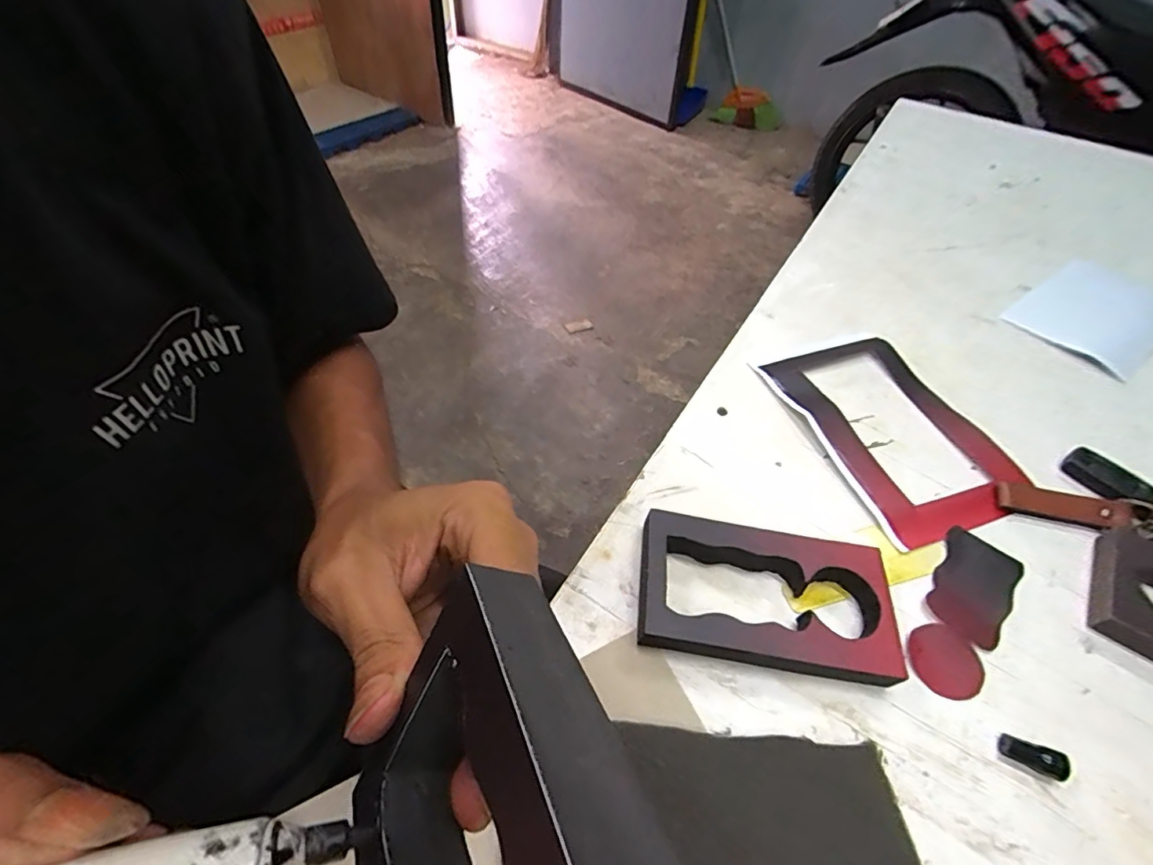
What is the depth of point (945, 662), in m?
0.304
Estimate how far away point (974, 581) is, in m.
0.336
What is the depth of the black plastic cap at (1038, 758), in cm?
27.5
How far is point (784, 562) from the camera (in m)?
0.306
